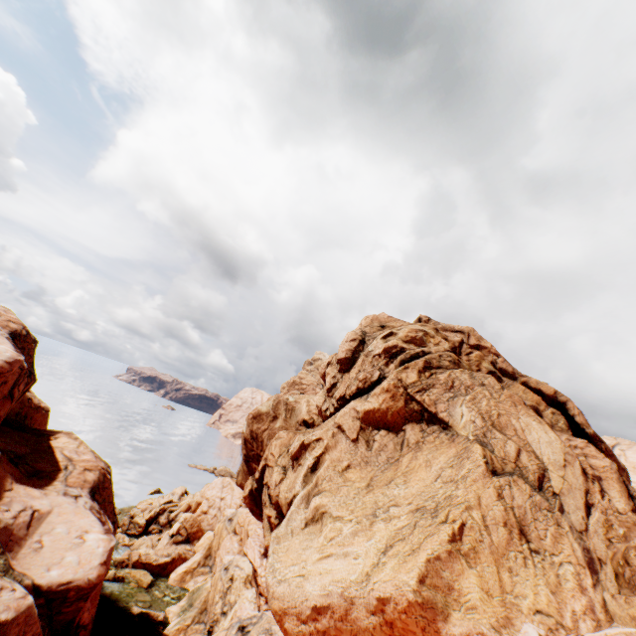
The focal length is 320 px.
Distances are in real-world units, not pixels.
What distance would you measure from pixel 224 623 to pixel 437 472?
24.4 metres

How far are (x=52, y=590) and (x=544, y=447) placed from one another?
31.5m

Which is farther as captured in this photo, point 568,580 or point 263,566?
point 263,566

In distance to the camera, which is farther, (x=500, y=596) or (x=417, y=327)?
(x=417, y=327)

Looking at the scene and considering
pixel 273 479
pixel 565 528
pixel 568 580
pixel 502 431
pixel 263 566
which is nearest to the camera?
pixel 568 580

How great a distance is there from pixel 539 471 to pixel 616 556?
5.26 metres

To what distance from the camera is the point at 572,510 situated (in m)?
20.0

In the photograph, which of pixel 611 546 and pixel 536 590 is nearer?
pixel 536 590

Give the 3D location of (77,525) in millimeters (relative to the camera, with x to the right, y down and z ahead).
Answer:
(-15736, 13530, 20766)

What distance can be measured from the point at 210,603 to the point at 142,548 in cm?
1786

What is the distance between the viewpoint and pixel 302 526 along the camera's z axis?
62.0 ft

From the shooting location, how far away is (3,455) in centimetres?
2109

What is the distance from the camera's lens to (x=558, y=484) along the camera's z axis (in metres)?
20.9

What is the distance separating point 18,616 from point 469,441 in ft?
83.3

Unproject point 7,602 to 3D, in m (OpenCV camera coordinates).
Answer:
(-13.97, 12.81, 14.30)

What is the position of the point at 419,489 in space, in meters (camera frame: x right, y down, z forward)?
(6.15, 10.35, 19.20)

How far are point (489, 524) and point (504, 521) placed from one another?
1080 millimetres

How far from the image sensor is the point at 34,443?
83.6 ft

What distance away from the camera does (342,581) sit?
15.5m

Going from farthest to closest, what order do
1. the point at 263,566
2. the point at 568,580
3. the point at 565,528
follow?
the point at 263,566 > the point at 565,528 > the point at 568,580

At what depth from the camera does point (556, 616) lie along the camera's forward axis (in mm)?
14922

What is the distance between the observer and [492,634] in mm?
14117

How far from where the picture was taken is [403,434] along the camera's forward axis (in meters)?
23.4
